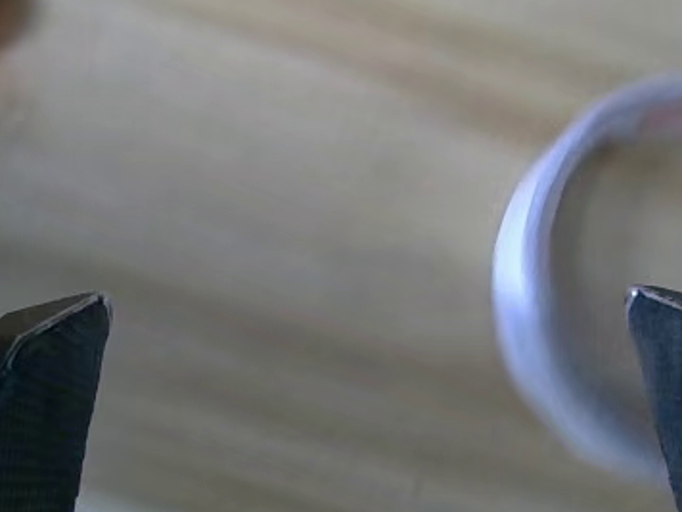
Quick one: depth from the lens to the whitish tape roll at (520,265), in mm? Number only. 162
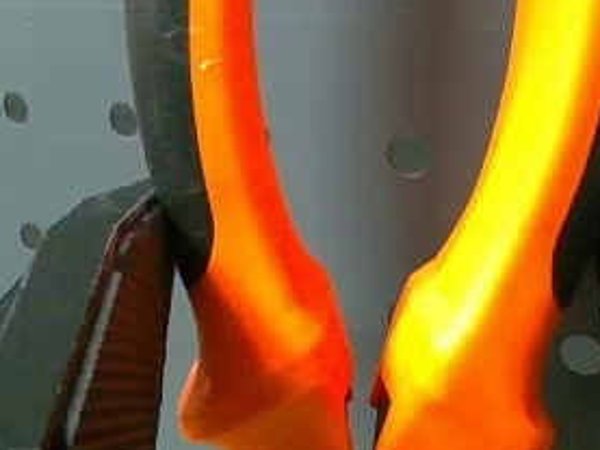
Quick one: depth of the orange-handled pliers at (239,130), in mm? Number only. 82
